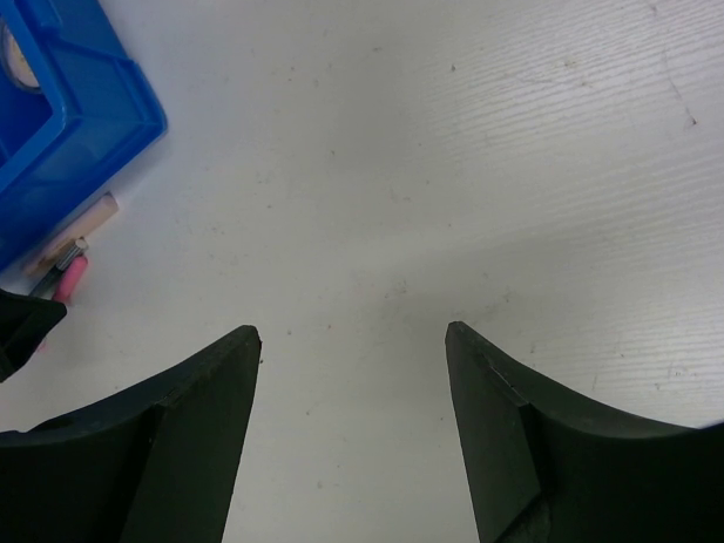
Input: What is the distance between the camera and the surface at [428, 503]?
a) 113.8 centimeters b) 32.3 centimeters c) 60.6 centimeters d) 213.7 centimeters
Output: b)
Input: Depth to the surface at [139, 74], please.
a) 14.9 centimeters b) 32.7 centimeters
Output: b)
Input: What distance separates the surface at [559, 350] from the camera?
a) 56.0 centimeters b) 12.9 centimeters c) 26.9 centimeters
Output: c)
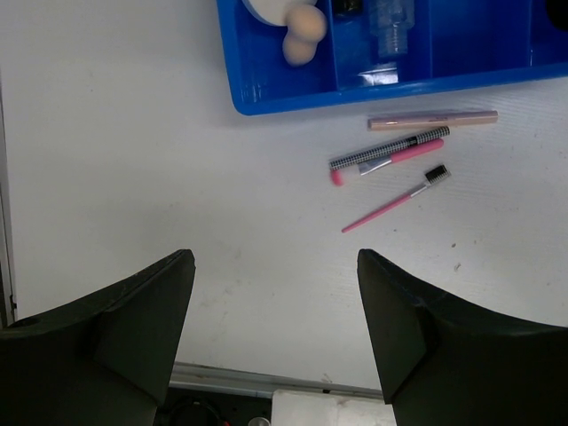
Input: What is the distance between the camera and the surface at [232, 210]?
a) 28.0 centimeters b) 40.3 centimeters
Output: b)
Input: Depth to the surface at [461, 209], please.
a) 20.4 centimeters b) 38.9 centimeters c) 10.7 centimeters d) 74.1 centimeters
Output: b)
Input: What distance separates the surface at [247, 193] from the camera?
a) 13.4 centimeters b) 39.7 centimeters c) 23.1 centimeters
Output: b)
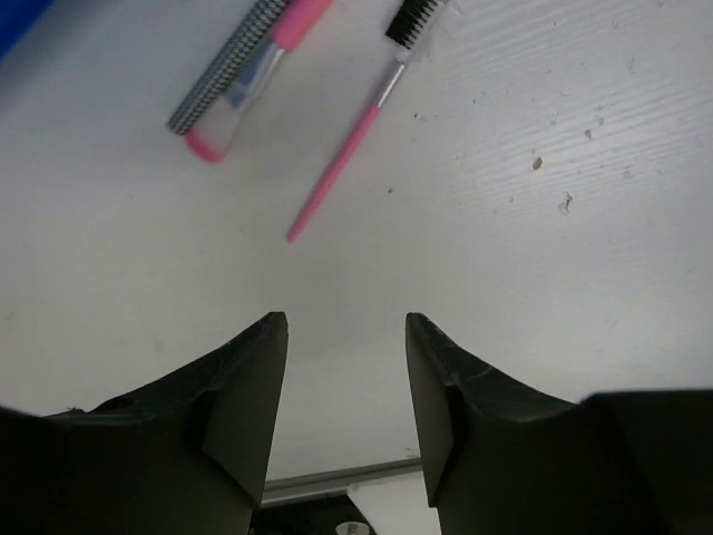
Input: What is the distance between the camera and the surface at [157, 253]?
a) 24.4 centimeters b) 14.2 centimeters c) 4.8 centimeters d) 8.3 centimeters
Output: a)
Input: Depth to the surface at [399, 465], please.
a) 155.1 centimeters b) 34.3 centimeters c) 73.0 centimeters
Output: b)
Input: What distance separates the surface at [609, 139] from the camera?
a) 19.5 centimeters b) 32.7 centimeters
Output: a)
